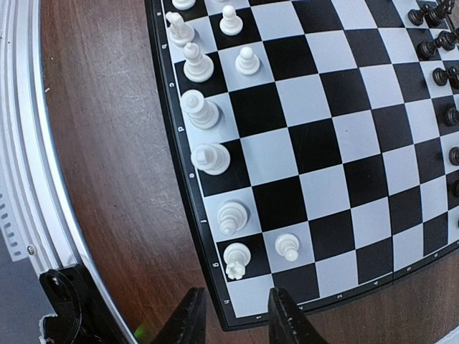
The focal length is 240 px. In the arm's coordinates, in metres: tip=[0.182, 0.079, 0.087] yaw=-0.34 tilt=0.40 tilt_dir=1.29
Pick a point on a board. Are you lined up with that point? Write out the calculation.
Board: at (338, 140)
Spot straight below the gripper: (239, 252)
Gap right in the image ~ 0.068 m
Gap up in the image ~ 0.072 m
Image right, in the arm's axes = (cos(yaw), sin(yaw)) = (cos(-0.34), sin(-0.34)) = (0.943, -0.333)
Image up, in the arm's axes = (-sin(yaw), cos(yaw)) = (0.333, 0.943)
Move = gap right * image right + gap up * image up = 0.068 * (0.943, -0.333) + 0.072 * (0.333, 0.943) = (0.088, 0.045) m
Target = tip + move = (0.182, 0.079) + (0.088, 0.045) = (0.270, 0.124) m
Length of the move = sqrt(0.088**2 + 0.045**2) = 0.099 m
Lined up (within 0.02 m)? 0.099 >= 0.02, so no
